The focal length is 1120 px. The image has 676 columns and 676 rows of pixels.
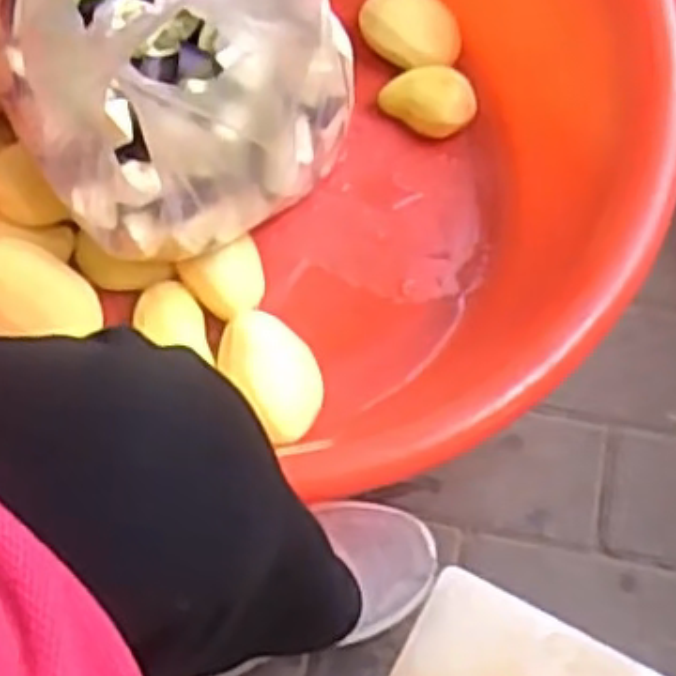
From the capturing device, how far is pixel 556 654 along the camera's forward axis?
1.704 ft

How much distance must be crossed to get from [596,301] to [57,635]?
1.490 feet

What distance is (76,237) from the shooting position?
831 mm

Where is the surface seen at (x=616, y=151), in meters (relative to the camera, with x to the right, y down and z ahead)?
(0.184, -0.125, 0.775)

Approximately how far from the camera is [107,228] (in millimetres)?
778

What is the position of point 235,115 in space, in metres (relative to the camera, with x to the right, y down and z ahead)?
(-0.070, -0.149, 0.749)

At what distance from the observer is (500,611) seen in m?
0.524

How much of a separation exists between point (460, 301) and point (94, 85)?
346mm

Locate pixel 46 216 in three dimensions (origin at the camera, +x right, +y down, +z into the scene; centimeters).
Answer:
(-22.1, -9.1, 82.7)

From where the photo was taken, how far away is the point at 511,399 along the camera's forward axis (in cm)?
67.9

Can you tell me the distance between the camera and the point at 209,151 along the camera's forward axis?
2.501ft

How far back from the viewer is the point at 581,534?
0.845 m

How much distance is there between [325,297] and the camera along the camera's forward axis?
3.006 feet

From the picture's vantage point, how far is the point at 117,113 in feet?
2.510
